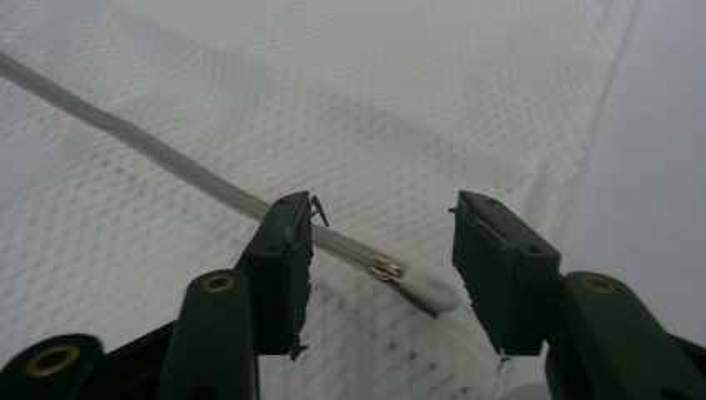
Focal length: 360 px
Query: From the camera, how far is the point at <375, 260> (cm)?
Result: approx. 15.1 cm
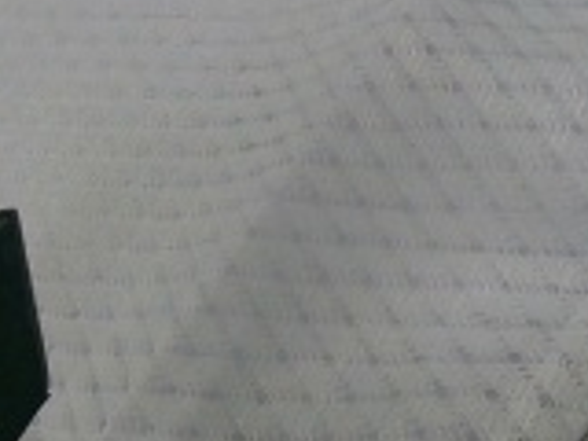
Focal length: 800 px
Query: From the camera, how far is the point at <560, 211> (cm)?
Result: approx. 12.3 cm
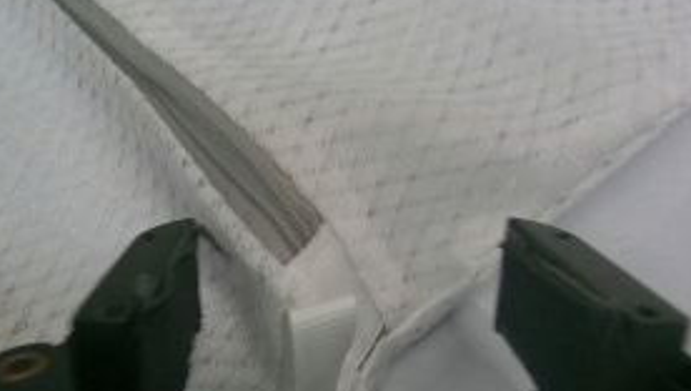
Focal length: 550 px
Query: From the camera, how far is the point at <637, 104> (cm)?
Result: approx. 15.8 cm
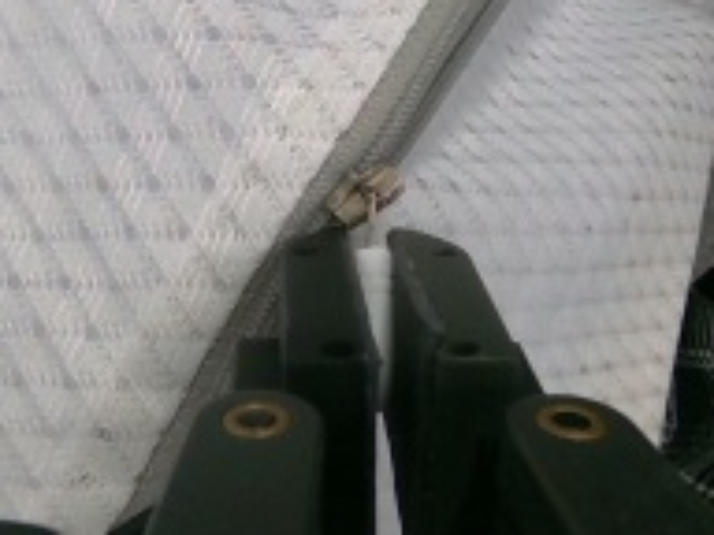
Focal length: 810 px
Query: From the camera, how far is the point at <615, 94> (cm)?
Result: approx. 18.0 cm
